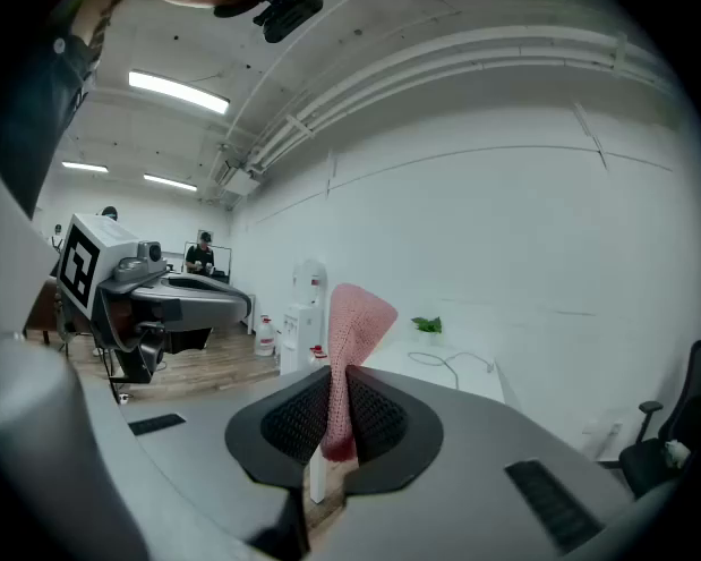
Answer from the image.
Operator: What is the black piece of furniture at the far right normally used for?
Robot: sitting on
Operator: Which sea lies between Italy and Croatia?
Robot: the Adriatic Sea
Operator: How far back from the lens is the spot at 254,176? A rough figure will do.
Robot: about 2.8m
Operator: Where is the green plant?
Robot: on the white table
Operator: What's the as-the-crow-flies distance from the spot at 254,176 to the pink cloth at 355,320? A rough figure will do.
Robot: about 3.9m
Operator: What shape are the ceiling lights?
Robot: long and rectangular
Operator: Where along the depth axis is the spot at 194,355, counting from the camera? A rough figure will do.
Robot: about 1.7m
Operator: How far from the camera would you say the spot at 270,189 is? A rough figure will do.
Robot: about 3.0m
